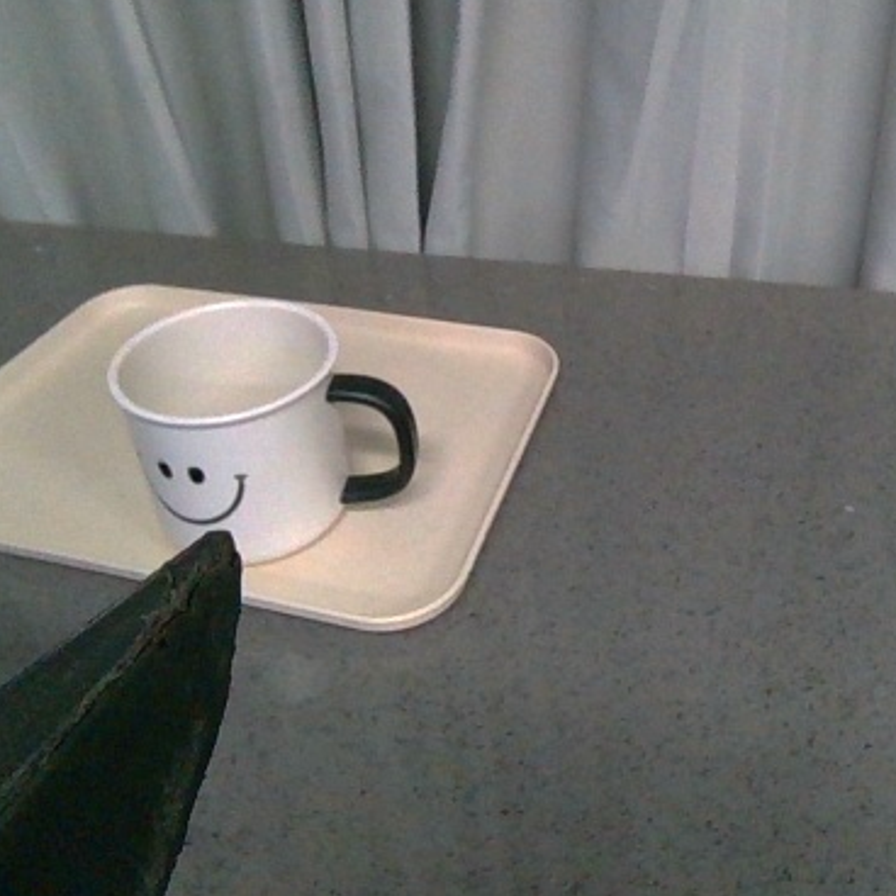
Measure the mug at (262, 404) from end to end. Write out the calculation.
Real span ≈ 11.9 cm
Opposite edges: (224, 303), (314, 539)
Apparent span = sqrt((314 - 224)^2 + (539 - 303)^2) = 253 px
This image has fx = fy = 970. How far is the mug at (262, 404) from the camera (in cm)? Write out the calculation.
Distance from the camera = focal length * real span / apparent span = 970 * 11.9 / 253 = 45.6 cm
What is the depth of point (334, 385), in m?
0.42
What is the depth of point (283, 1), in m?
0.62
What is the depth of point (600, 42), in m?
0.58
